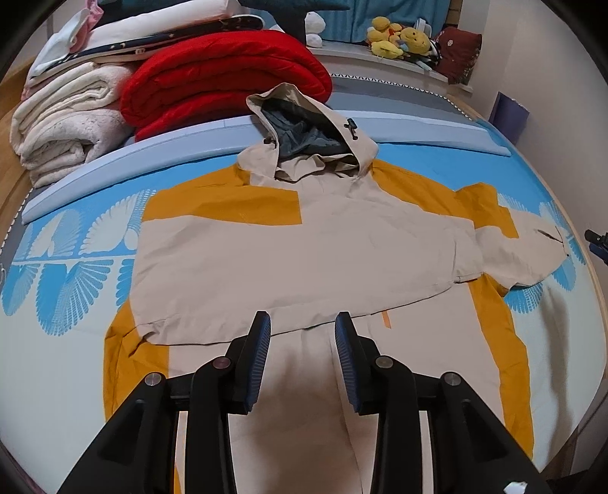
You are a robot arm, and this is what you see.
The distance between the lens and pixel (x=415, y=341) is 25.0 centimeters.
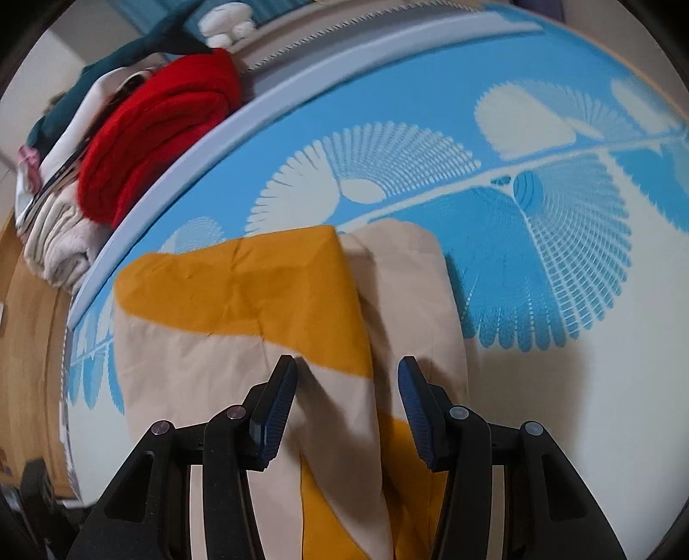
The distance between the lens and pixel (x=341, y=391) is 11.1 centimeters.
